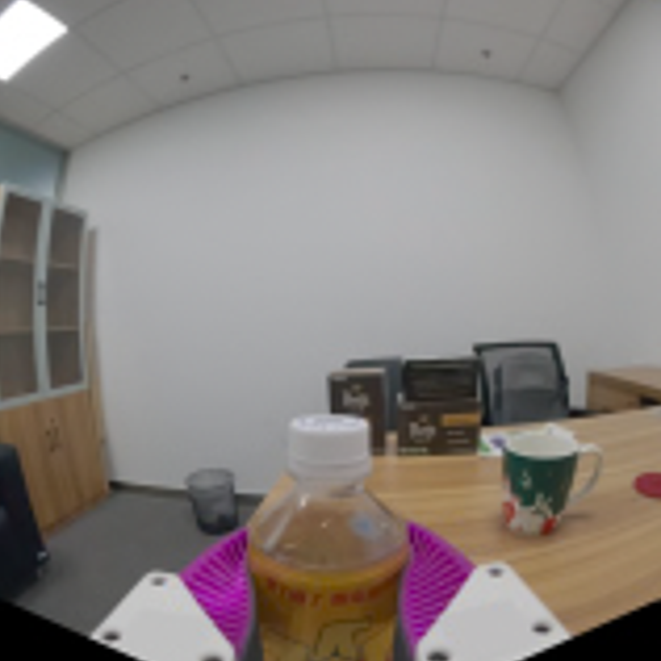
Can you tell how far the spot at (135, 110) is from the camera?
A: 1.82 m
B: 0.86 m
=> A: 1.82 m
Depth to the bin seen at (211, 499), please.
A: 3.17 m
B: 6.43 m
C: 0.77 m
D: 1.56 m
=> D: 1.56 m
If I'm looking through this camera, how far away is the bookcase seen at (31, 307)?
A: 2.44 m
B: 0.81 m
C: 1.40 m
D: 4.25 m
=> C: 1.40 m
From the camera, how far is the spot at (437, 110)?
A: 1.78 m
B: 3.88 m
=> A: 1.78 m
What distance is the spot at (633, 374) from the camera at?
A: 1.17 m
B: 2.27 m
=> A: 1.17 m
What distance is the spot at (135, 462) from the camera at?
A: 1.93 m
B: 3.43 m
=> A: 1.93 m
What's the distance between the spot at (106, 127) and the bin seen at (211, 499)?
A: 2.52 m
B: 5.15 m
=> A: 2.52 m
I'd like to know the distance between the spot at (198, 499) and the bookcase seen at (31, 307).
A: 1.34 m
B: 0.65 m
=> A: 1.34 m
